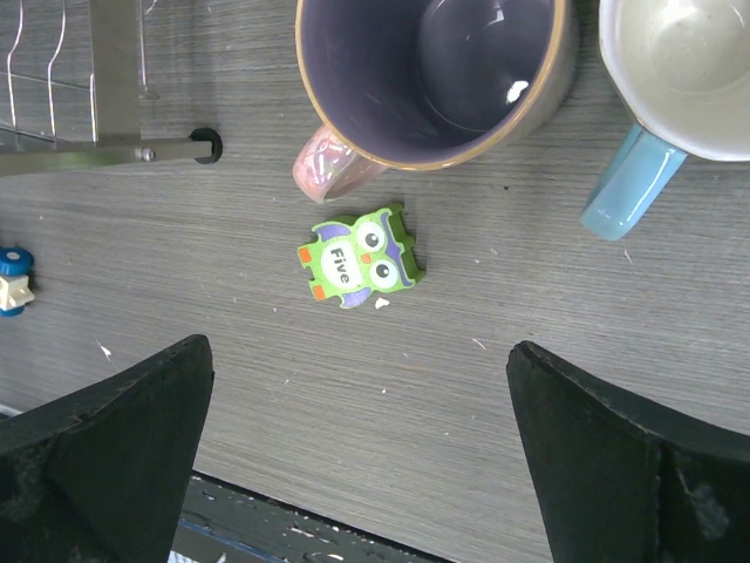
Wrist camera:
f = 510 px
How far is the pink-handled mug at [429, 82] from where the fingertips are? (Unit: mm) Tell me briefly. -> 171 millimeters away.
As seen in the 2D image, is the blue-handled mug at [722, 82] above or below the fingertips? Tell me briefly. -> In the 2D image, the blue-handled mug at [722, 82] is above the fingertips.
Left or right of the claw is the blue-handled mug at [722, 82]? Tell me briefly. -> Right!
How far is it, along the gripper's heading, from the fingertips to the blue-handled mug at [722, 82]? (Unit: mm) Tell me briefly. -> 123 millimeters in the pointing direction.
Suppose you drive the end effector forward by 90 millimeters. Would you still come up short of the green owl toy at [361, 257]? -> Yes
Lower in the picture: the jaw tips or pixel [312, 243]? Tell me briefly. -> In the picture, the jaw tips appear lower than pixel [312, 243].
